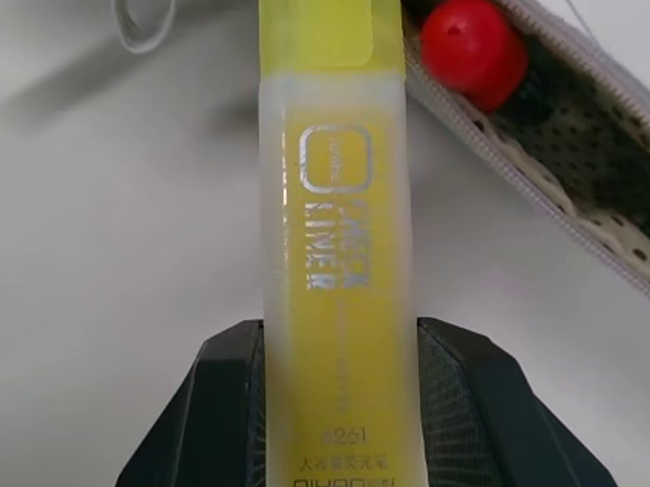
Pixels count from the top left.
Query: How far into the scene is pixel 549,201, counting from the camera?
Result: approximately 14.1cm
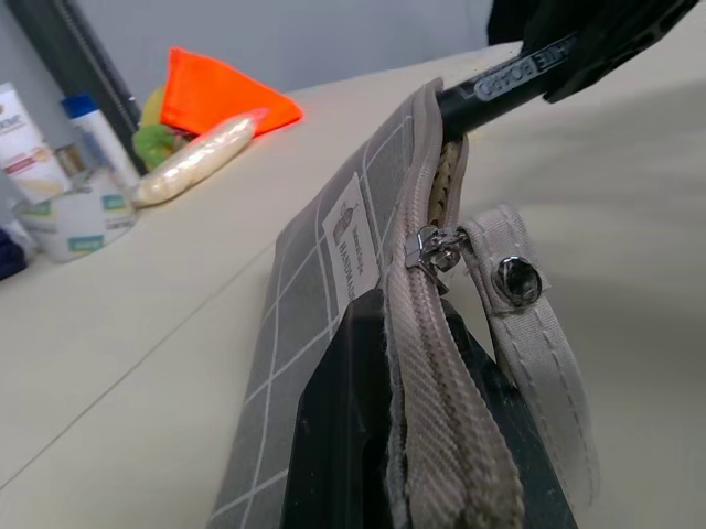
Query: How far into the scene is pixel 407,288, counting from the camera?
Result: approximately 7.4cm
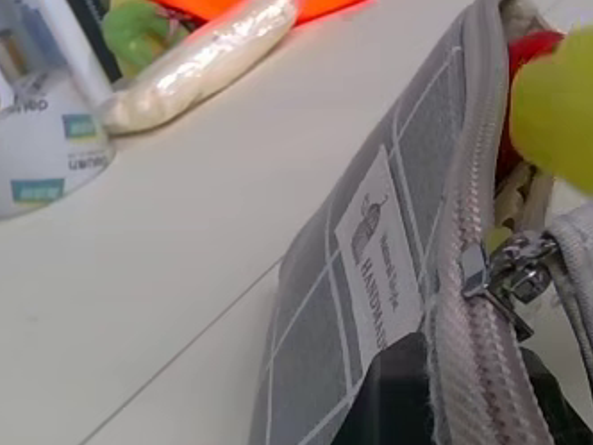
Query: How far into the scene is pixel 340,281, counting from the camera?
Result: approximately 15.9cm
